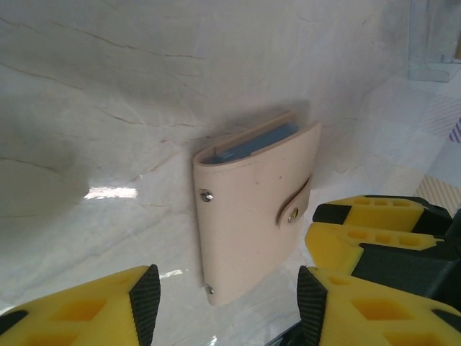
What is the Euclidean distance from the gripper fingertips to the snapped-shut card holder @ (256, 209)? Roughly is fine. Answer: My estimate: 6 centimetres.
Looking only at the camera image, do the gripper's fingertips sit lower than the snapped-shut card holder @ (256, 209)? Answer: Yes.
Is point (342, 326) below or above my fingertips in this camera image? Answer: In the camera image, point (342, 326) is below the fingertips.
